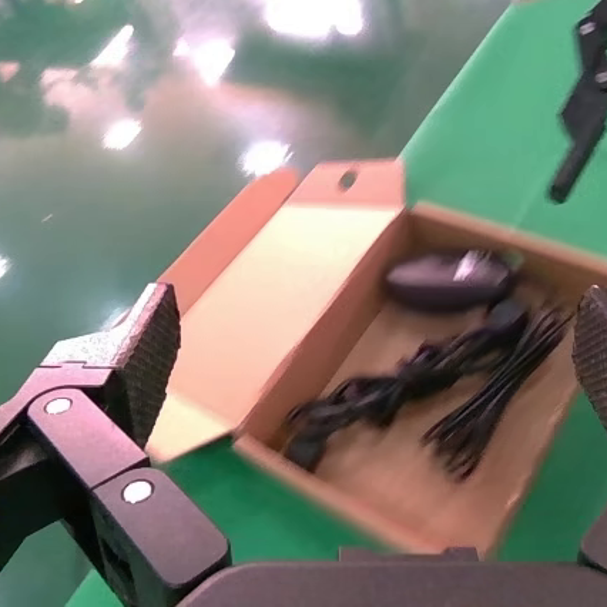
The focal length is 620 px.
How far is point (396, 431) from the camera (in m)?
0.45
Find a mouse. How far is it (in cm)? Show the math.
Pixel: (445, 279)
Opposite edges: (385, 286), (514, 277)
Span in pixels = √((514 - 385)² + (286 - 277)²) = 129 px
Real span ≈ 10.4 cm
Distance = focal length · real span / span in pixels = 620 · 10.4 / 129 = 50.0 cm
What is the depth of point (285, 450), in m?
0.46
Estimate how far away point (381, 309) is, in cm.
52.9
